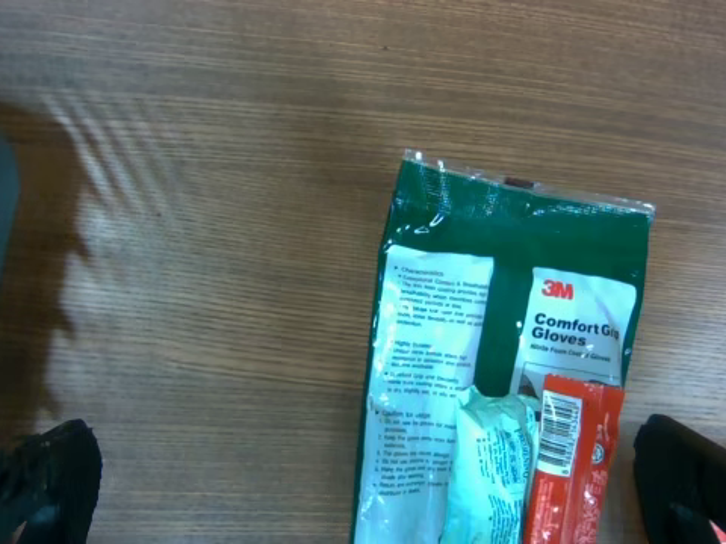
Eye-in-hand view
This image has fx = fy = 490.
### Report the depth value at the spot at (634, 443). [cm] Answer in a sentence.
In camera coordinates, the spot at (634, 443) has a depth of 7.9 centimeters.

### What's the 3D distance the spot at (88, 239) to the spot at (207, 40)? [cm] Answer in a sentence.
In the real scene, the spot at (88, 239) and the spot at (207, 40) are separated by 11.3 centimeters, point to point.

### I want to know how far the spot at (88, 239) is from the camera. [cm] Answer in a sentence.
The camera sees the spot at (88, 239) at a depth of 23.6 centimeters.

### Give the depth of the spot at (207, 40) relative to the camera. [cm] Answer in a sentence.
The depth at the spot at (207, 40) is 24.5 centimeters.

